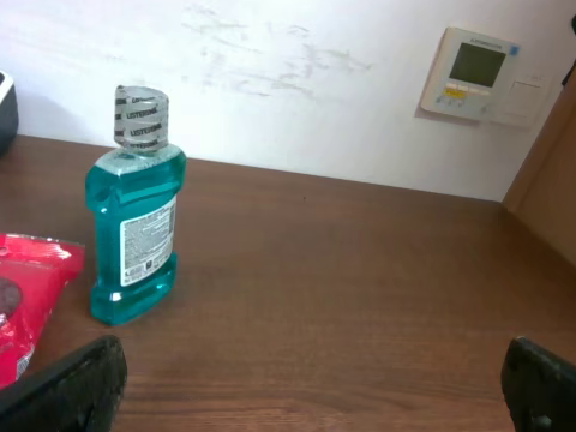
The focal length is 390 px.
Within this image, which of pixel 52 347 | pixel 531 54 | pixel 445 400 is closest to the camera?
pixel 52 347

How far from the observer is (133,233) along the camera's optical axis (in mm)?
273

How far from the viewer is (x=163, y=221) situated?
0.293 meters

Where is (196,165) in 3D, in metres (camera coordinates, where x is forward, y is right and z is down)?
(0.593, -0.136, -0.077)

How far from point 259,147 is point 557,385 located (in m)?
0.575

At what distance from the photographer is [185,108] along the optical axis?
0.575m

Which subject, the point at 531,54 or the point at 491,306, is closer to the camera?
the point at 491,306

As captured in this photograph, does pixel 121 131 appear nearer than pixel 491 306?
Yes

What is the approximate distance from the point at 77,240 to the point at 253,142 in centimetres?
30.5

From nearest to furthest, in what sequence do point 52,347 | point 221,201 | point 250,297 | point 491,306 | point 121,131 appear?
point 121,131 → point 52,347 → point 250,297 → point 491,306 → point 221,201

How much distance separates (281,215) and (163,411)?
0.964 ft

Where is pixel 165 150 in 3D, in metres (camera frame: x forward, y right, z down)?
(0.278, -0.086, -0.046)

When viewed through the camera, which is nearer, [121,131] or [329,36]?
[121,131]

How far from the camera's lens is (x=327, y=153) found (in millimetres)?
639

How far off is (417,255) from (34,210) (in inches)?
17.34

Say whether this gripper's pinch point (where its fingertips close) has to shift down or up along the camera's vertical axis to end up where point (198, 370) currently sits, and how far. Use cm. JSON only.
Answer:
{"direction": "down", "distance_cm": 7.8}

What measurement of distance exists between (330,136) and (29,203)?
0.412 meters

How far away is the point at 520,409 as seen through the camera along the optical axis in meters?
0.085

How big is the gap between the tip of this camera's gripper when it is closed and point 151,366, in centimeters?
22.8

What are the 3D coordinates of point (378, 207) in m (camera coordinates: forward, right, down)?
(0.597, 0.141, -0.014)

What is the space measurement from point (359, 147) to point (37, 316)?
1.643 feet

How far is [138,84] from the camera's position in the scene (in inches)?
21.62

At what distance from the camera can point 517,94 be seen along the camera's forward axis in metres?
0.627

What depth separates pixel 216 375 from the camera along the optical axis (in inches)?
11.32

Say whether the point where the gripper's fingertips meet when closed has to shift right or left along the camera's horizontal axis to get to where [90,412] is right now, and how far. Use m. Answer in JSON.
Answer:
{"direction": "left", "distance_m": 0.047}

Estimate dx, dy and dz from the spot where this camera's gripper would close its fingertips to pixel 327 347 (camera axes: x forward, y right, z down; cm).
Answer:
(23.5, 2.8, 7.7)

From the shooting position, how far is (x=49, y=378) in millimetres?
73
